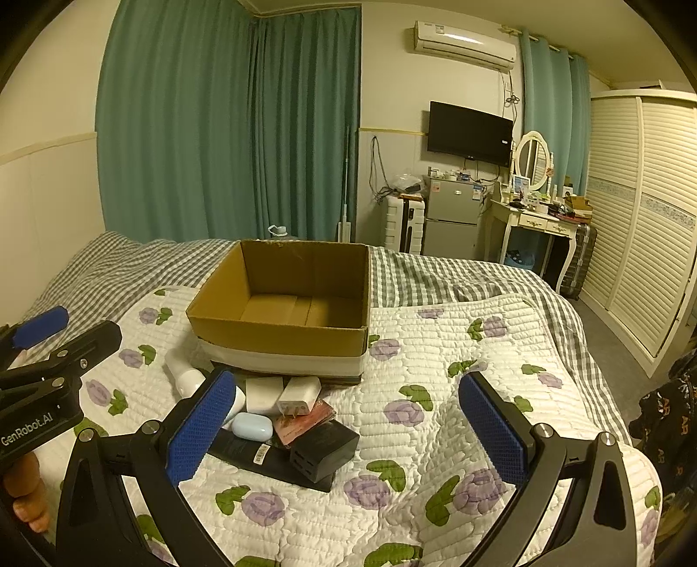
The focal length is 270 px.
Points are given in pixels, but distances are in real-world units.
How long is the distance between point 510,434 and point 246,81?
253.4cm

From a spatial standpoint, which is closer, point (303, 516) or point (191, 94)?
point (303, 516)

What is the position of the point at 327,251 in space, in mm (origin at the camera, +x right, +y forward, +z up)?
(-33, 420, 65)

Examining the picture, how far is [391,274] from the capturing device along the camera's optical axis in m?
0.56

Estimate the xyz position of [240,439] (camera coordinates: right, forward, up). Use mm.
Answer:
(-122, 253, -165)

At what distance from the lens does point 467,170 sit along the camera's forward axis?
1.87 m

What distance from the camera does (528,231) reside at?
1889 millimetres

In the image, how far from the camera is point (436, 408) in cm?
30.0

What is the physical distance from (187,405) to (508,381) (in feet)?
1.04

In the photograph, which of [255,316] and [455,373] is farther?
[255,316]

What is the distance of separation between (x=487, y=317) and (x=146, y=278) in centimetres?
68.3

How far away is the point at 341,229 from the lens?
229.9 cm

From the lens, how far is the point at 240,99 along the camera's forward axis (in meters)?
1.60

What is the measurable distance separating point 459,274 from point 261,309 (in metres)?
0.44

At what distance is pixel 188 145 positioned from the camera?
1.18 meters

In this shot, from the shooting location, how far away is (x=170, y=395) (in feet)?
0.93

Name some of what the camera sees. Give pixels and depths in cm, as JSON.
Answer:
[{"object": "pink packet", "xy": [306, 422], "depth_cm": 27.0}, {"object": "light blue case", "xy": [252, 426], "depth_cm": 26.3}, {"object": "quilt", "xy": [434, 392], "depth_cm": 31.7}, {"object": "black charger block", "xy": [324, 449], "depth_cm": 21.9}]
